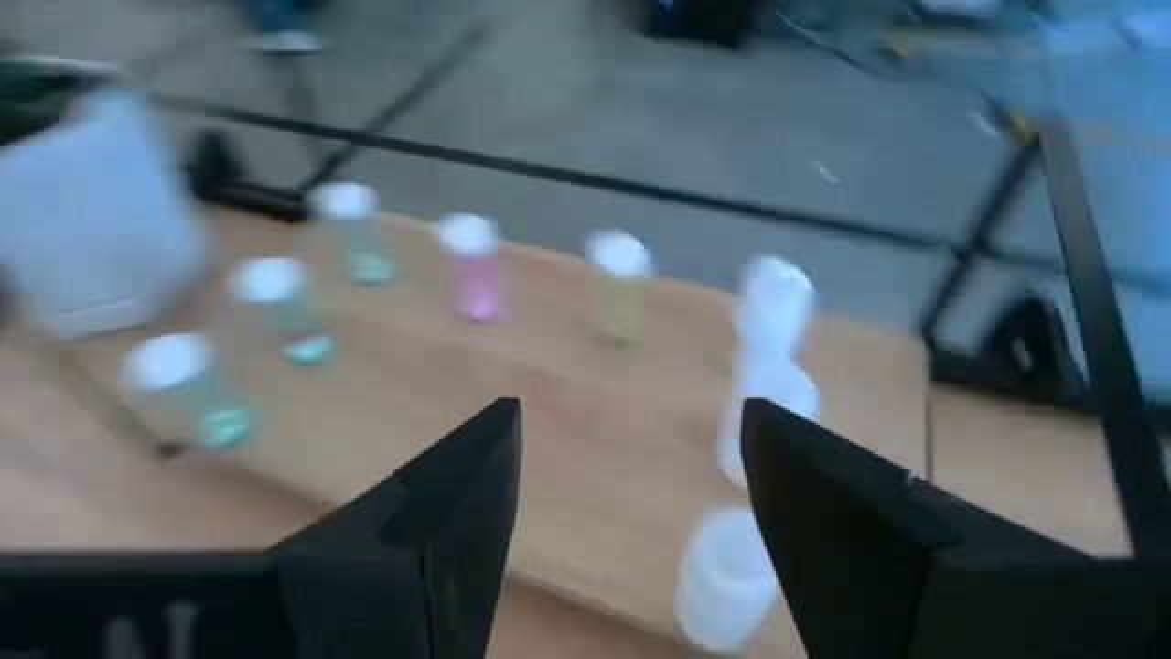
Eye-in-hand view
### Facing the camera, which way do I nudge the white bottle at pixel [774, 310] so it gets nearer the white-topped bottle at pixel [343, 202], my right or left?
right

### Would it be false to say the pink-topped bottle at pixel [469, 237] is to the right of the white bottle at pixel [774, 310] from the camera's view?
yes

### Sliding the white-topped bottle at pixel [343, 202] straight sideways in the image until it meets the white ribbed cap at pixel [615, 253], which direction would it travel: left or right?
right

